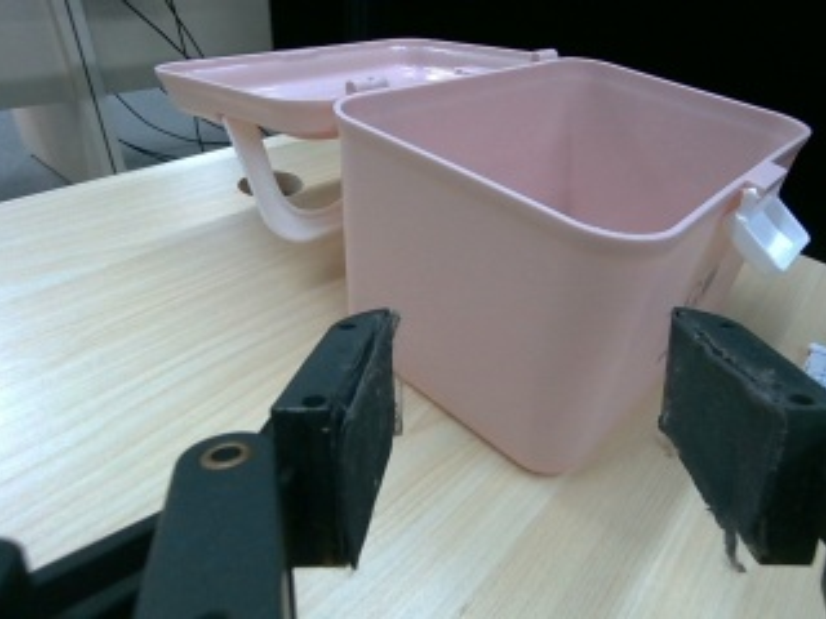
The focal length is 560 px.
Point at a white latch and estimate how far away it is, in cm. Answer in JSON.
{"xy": [770, 235], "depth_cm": 23.0}
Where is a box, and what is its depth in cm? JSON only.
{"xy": [545, 272], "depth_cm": 18.9}
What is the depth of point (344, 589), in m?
0.199
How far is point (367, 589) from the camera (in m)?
0.200
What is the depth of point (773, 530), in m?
0.072
